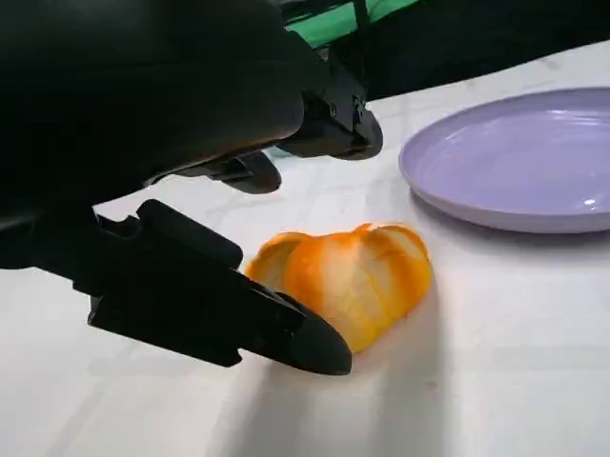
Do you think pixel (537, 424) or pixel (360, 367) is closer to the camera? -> Pixel (537, 424).
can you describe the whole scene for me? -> a black robot gripper is reaching in from the left toward an orange and whitish object, which looks like a piece of citrus peel, on a white surface. a light purple plate sits off to the right. the background is dark, with something bright green near the top.
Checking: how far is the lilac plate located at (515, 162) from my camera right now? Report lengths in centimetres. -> 29.6 cm.
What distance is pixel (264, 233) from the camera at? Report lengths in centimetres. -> 31.9 cm.
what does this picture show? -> it shows a dark gripper close to what looks like orange peel on a white tabletop, with a lilac plate nearby.
